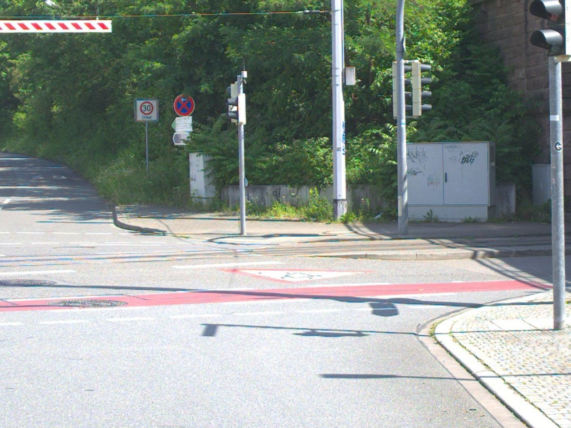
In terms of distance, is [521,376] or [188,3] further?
[188,3]

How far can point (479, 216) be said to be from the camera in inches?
1342

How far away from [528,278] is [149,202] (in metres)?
20.8

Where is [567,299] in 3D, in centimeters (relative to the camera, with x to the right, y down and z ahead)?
(322, 97, 1781)

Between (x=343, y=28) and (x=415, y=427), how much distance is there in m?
27.4

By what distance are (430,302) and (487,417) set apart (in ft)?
26.3

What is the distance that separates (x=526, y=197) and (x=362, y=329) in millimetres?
19991

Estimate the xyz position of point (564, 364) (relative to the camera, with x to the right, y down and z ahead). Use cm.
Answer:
(211, 113, 1180)

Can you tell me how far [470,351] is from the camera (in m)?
13.0

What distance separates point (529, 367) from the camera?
38.8ft

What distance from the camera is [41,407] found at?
9.89 metres

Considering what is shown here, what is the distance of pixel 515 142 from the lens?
34.5 meters

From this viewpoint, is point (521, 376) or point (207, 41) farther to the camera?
point (207, 41)

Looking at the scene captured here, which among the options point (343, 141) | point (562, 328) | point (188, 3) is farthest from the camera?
point (188, 3)

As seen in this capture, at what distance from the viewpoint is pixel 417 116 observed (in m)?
31.3

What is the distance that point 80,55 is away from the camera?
6135cm

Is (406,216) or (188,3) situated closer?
(406,216)

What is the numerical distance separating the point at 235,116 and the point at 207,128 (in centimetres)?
357

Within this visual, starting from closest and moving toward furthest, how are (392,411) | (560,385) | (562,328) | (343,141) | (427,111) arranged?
(392,411) → (560,385) → (562,328) → (427,111) → (343,141)

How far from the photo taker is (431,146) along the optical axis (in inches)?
1357

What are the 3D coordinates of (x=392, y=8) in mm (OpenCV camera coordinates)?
(2415, -4606, 35005)

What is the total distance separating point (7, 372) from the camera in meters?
11.5

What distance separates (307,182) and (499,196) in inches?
192
